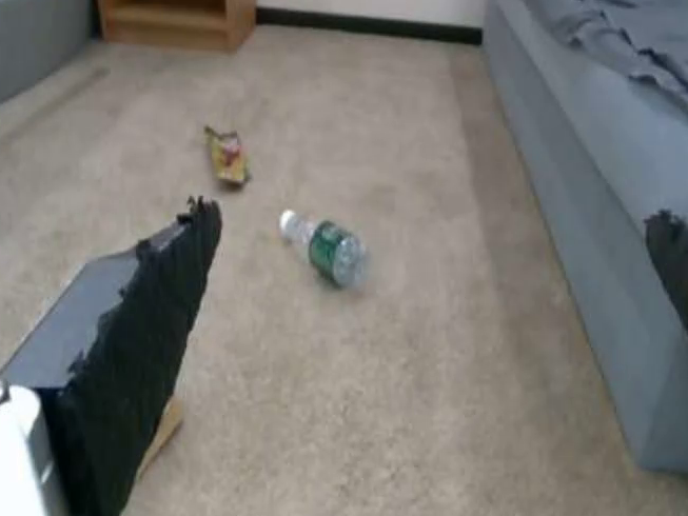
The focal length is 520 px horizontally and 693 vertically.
Looking through the camera, the surface at <239, 108> is about 127 cm away.
The z-distance from the camera to the surface at <404, 115> is 130 cm.
The camera sees the surface at <44, 245> at a depth of 83 cm.
Of the surface at <428, 237> and the surface at <643, 354>, the more remote from the camera is the surface at <428, 237>.
